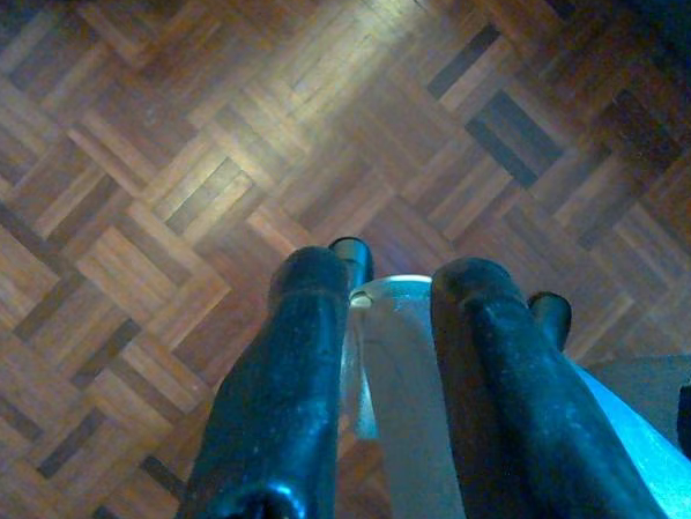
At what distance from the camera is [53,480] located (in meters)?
0.648

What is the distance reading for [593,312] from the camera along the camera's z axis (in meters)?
0.646

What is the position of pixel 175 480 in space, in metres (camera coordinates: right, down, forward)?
(-0.238, 0.308, 0.647)

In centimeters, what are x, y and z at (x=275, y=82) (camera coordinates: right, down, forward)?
(-9.5, -23.7, 62.0)

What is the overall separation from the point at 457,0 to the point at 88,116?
52.3 centimetres

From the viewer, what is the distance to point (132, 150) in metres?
0.625

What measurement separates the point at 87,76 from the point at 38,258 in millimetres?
254

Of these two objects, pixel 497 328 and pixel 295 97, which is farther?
pixel 295 97

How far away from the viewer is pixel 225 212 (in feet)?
2.069

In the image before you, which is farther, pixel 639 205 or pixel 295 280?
pixel 639 205

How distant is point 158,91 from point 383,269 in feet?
1.267

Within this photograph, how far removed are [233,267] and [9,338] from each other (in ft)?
1.063

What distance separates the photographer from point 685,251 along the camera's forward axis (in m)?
0.644

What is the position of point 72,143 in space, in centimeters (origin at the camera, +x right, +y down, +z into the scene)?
(-37.2, -15.7, 62.8)

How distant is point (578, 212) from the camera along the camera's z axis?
63.8 centimetres

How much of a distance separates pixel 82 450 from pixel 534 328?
742 millimetres

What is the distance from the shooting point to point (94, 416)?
2.111ft

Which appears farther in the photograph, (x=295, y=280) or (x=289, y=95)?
(x=289, y=95)

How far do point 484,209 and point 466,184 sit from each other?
44 mm

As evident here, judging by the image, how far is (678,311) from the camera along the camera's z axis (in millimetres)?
647

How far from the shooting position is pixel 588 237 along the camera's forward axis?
64.1cm
